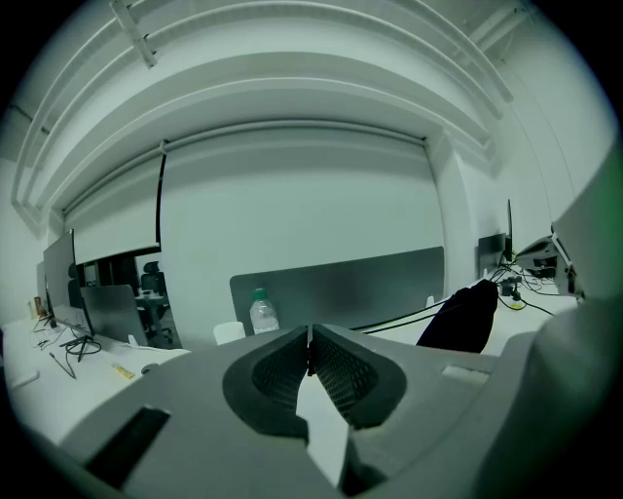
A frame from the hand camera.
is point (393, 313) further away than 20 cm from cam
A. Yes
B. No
A. Yes
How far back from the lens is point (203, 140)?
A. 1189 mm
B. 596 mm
B. 596 mm
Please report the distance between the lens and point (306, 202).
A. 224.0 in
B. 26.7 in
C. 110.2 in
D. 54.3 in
B. 26.7 in
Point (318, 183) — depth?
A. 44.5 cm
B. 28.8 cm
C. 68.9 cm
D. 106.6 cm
C. 68.9 cm
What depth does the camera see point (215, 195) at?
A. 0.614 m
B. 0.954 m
A. 0.614 m
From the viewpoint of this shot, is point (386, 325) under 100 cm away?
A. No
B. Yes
B. Yes
